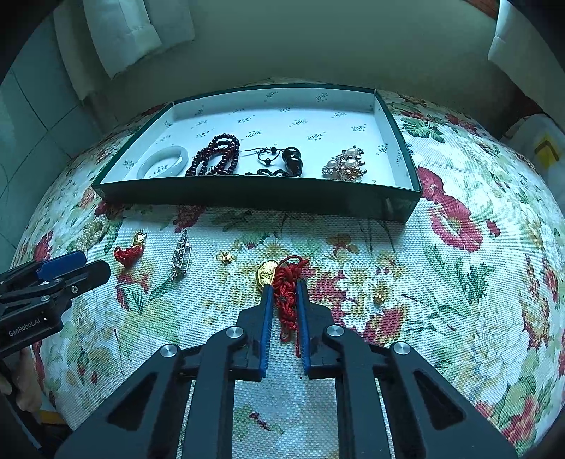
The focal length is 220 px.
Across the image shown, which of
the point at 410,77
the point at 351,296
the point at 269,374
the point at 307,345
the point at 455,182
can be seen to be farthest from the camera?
the point at 410,77

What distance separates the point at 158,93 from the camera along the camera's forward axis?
1.452ft

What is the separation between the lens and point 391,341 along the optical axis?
106 mm

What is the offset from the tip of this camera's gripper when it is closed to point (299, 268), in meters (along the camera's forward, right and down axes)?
(0.005, 0.007, -0.016)

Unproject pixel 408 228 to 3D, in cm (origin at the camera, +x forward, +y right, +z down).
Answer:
(14.7, 9.4, -0.6)

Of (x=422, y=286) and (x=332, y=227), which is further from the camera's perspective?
(x=332, y=227)

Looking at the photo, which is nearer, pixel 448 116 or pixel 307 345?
pixel 307 345

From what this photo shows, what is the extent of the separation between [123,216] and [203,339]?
166 mm

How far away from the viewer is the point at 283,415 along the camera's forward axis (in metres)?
0.088

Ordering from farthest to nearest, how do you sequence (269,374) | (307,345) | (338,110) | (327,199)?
(338,110), (327,199), (269,374), (307,345)

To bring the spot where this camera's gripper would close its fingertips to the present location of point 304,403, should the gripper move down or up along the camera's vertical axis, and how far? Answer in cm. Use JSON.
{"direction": "down", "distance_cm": 5.4}

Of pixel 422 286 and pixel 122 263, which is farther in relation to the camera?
pixel 122 263

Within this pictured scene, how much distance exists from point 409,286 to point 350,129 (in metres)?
0.192

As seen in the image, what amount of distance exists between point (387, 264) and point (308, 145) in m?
0.144

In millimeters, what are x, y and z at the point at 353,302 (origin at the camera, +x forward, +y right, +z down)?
(123, 41, 40)

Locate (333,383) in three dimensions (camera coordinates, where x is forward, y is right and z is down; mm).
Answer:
(97, 26, 81)

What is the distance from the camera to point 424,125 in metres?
0.240

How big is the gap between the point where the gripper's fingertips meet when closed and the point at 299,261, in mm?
24

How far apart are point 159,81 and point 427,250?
70.5 cm

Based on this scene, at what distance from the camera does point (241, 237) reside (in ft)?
0.511

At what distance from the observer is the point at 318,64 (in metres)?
0.388

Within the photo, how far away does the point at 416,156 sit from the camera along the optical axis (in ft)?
0.640

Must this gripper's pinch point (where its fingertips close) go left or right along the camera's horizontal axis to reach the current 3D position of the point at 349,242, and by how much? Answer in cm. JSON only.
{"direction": "right", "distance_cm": 4.3}

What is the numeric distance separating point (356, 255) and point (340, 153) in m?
0.113

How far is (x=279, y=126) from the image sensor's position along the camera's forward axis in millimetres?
240

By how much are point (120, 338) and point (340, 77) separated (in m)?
0.602

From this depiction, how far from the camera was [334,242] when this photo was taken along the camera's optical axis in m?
0.147
